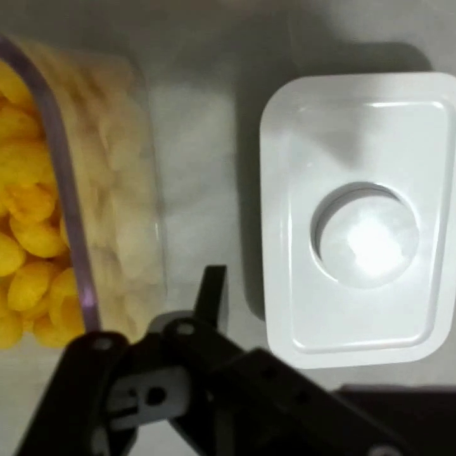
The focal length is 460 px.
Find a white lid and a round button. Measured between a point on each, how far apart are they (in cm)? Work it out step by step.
White lid: pixel (368, 135), depth ≈ 23.4 cm
Round button: pixel (365, 236), depth ≈ 24.2 cm
Gap across the image ≈ 5.1 cm
Depth gap = 24.2 - 23.4 = 0.8 cm
Total distance = sqrt(gap across the image^2 + depth gap^2) = sqrt(5.1^2 + 0.8^2) = 5.2 cm
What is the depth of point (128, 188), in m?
0.213
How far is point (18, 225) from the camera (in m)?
0.210
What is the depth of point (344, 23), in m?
0.230
